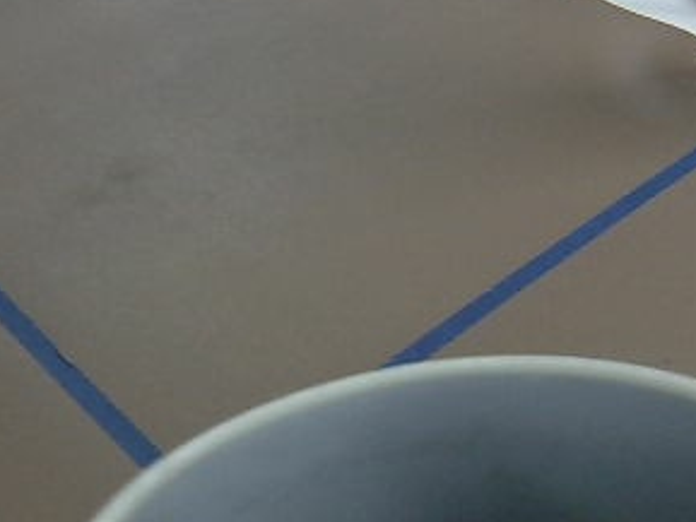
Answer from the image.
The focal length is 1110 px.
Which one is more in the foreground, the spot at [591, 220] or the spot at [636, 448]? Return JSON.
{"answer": "spot at [636, 448]"}
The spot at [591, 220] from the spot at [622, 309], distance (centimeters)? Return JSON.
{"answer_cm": 5.9}
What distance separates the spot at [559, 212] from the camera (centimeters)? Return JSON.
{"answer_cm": 52.2}
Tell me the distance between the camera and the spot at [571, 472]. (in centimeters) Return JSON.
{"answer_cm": 14.2}
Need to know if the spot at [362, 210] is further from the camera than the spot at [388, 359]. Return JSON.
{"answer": true}
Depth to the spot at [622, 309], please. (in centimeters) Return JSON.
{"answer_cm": 47.6}
